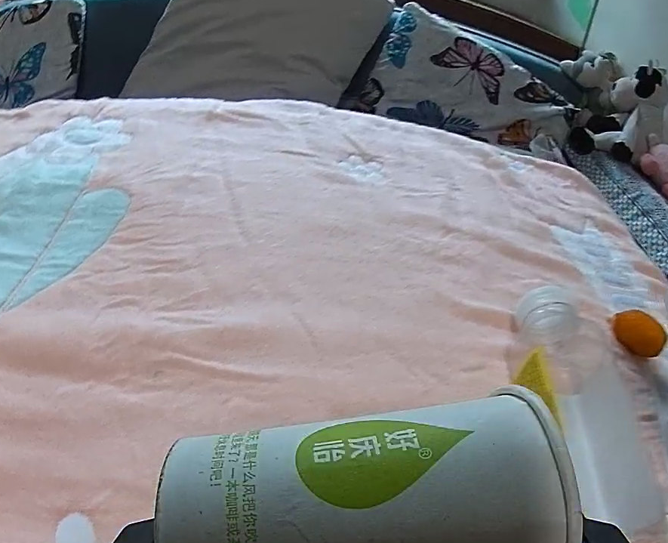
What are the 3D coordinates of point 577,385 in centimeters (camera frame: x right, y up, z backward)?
(15.1, -6.6, -25.4)

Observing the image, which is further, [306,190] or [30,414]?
[306,190]

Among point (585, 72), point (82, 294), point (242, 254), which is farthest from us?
point (585, 72)

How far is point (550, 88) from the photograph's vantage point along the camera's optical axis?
3.867ft

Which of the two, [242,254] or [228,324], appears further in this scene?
[242,254]

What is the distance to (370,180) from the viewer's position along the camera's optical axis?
1.284ft

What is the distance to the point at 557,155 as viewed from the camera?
3.554ft

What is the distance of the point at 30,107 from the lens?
402 millimetres

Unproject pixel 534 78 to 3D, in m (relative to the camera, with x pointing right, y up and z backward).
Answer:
(0.539, 0.562, -1.140)

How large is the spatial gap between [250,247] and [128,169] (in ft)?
0.447

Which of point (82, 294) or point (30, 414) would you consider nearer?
point (30, 414)

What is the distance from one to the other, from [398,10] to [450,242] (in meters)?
0.983

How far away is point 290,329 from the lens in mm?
241

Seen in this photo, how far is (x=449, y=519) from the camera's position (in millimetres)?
70

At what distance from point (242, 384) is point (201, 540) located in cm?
13.9

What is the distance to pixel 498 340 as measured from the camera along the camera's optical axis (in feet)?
0.883

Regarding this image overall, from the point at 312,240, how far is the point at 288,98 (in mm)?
784

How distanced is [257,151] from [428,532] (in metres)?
0.358

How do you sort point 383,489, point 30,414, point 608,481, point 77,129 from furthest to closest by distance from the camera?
point 77,129 > point 608,481 > point 30,414 > point 383,489

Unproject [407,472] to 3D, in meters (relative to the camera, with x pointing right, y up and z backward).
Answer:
(0.013, -0.036, -0.077)

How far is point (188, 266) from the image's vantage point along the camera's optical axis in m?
0.264

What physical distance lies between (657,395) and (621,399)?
48 millimetres

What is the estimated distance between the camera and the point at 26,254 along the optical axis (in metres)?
0.250
